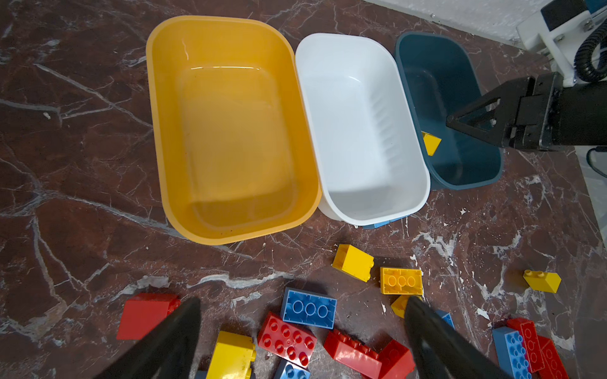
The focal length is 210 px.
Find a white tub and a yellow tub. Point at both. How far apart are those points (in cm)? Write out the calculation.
White tub: pixel (370, 159), depth ≈ 34.6 cm
Yellow tub: pixel (241, 187), depth ≈ 28.1 cm
Difference in the image plane ≈ 19.5 cm
Depth difference = 34.6 − 28.1 = 6.5 cm
Total distance = √(difference in the image plane² + depth difference²) = √(19.5² + 6.5²) = 20.6 cm
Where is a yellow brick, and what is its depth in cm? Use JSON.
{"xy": [352, 261], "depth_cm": 27.5}
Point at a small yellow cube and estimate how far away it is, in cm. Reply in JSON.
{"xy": [399, 280], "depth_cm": 30.6}
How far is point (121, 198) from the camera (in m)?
0.246
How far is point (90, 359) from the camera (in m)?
0.211
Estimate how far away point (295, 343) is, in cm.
24.8
